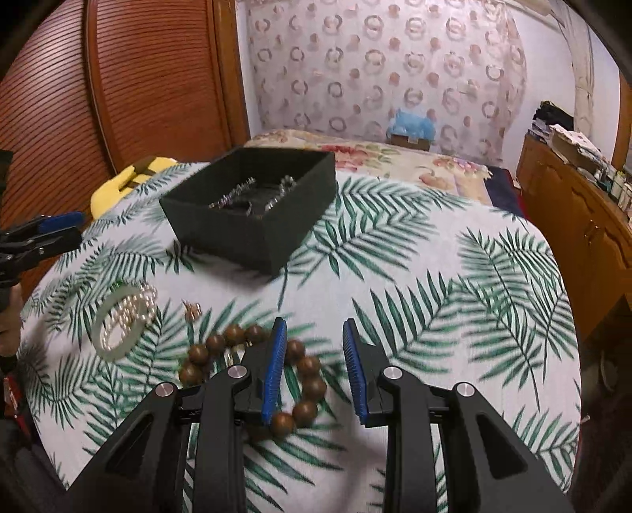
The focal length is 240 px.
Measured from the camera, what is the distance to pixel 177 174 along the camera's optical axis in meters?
0.384

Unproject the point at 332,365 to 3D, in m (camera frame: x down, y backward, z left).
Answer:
(0.060, -0.138, -0.011)

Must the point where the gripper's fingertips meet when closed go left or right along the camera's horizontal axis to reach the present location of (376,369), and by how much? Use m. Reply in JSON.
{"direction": "right", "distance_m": 0.022}

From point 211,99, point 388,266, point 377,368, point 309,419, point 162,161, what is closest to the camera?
point 377,368

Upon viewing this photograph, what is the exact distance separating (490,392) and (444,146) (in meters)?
2.062

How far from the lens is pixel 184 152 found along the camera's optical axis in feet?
3.193

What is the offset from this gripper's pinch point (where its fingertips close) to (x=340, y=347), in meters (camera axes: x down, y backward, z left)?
(0.014, -0.016, -0.015)

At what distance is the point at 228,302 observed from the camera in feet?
0.577

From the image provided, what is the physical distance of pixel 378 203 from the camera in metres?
0.253

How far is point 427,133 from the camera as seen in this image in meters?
1.539

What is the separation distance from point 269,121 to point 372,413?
2.466 meters

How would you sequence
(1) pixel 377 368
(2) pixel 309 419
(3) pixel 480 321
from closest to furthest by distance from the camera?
1. (1) pixel 377 368
2. (2) pixel 309 419
3. (3) pixel 480 321

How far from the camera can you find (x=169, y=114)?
80.1 centimetres

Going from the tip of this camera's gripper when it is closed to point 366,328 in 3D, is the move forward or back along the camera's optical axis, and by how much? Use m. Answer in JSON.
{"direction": "forward", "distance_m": 0.025}

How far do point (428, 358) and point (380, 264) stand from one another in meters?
0.086

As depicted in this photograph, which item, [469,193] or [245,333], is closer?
[245,333]

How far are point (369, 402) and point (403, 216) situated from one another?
20.7cm

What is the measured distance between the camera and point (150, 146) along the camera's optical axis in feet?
2.558

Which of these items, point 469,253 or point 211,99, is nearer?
point 469,253

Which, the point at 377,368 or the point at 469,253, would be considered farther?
the point at 469,253

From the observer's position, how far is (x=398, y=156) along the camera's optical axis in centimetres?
108.2

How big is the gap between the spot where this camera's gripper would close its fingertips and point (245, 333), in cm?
4.9

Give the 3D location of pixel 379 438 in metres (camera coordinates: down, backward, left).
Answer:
(0.093, -0.104, -0.035)

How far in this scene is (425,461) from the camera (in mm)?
41

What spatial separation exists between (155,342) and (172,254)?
102 millimetres

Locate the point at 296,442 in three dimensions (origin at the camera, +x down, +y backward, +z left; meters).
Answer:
(0.095, -0.106, 0.010)

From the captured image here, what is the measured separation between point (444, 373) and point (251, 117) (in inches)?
97.94
